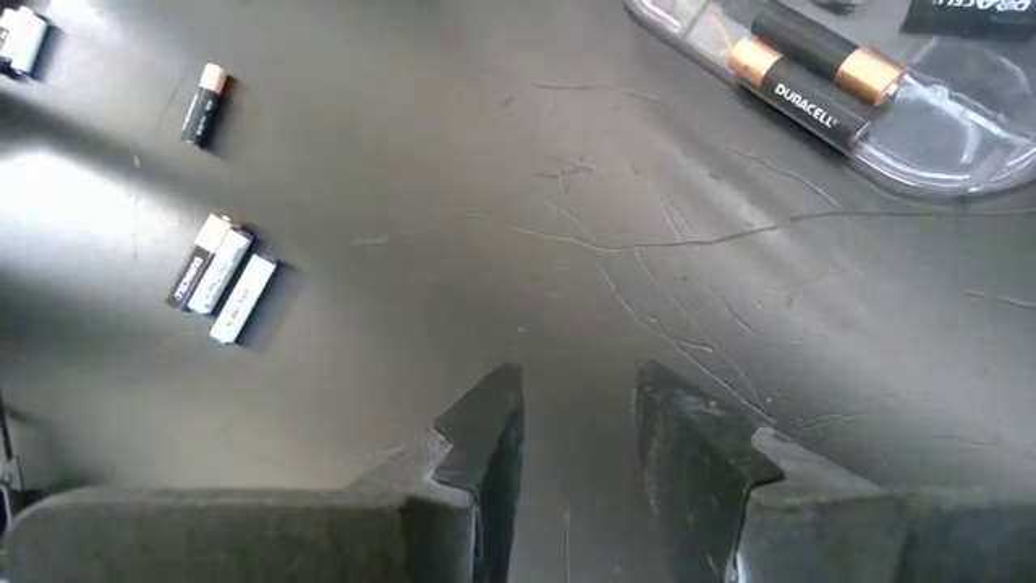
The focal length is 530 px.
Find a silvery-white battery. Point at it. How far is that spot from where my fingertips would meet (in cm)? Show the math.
Where the fingertips would meet: pixel (570, 384), depth ≈ 10.9 cm
Silvery-white battery: pixel (261, 268), depth ≈ 23.1 cm
Ahead = object depth - fingertip depth = 23.1 - 10.9 = 12.2 cm
Right of the fingertips ≈ -12.4 cm
Down from the fingertips ≈ -3.0 cm
Distance = sqrt(ahead^2 + right^2 + down^2) = sqrt(12.2^2 + (-12.4)^2 + (-3.0)^2) = 17.7 cm
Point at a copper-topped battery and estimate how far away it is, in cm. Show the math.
Pixel: (844, 62)
Edges: (815, 73), (836, 35)
Size in the image = sqrt((836 - 815)^2 + (73 - 35)^2) = 43 px
Real size ≈ 1.3 cm
Distance from the camera = focal length * real size / size in the image = 530 * 1.3 / 43 = 16.0 cm
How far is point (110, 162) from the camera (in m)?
0.320
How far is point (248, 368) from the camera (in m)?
0.232
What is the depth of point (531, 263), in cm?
18.3
